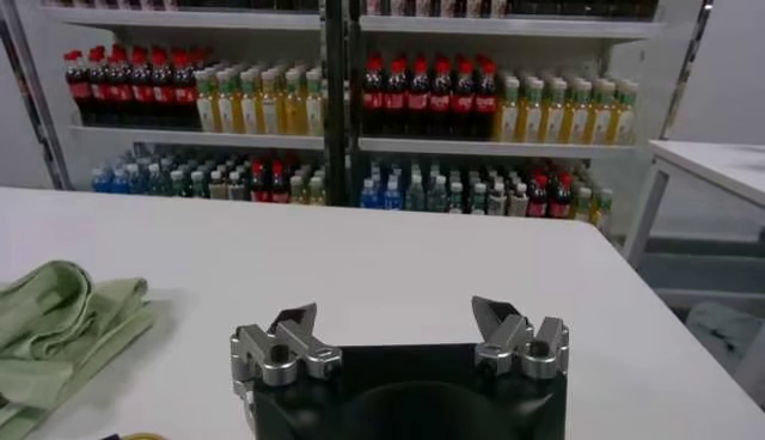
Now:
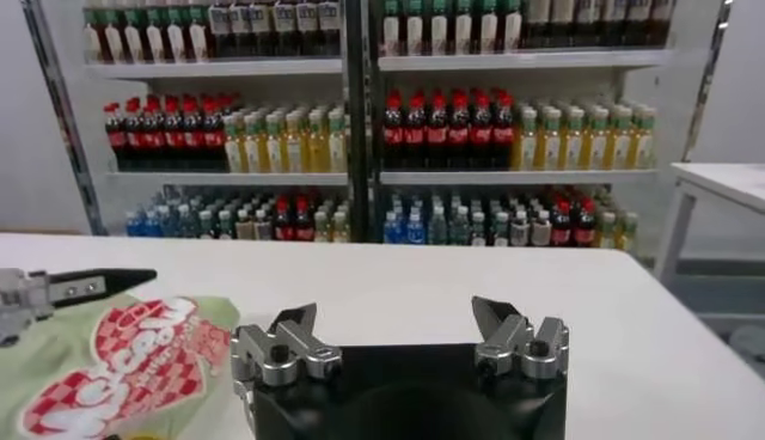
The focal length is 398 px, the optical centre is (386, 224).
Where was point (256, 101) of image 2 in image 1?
[230, 56]
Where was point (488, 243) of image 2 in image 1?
[464, 214]
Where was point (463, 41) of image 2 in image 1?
[448, 2]
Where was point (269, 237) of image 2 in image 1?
[243, 200]
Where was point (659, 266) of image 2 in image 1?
[629, 243]
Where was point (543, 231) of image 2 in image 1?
[520, 204]
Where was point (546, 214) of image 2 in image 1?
[524, 187]
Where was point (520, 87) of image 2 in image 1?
[505, 55]
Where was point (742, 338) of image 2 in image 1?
[700, 313]
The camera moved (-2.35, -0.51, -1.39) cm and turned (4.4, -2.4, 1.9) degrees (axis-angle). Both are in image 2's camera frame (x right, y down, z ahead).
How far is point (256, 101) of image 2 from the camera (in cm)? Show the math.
Match in image 1: (230, 56)
Lens distortion: small
Corrected for the turn = (230, 56) rotated by (-4.4, 2.4, -1.9) degrees = (248, 98)
Disparity in x = 248 - 256 = -8 px, too small to triangulate
Estimated depth: about 158.3 cm
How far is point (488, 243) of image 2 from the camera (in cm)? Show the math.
Match in image 1: (464, 214)
Lens distortion: small
Corrected for the turn = (464, 214) rotated by (-4.4, 2.4, -1.9) degrees = (482, 242)
Disparity in x = 482 - 488 = -6 px, too small to triangulate
Estimated depth: about 139.4 cm
